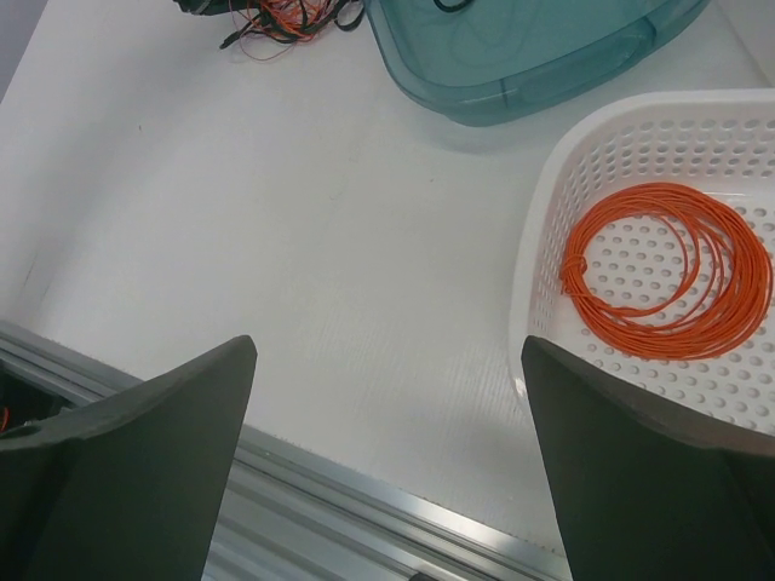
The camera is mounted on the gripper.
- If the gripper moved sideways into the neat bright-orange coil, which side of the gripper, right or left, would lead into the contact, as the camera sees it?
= right
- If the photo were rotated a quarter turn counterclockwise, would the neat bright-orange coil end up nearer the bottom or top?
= top
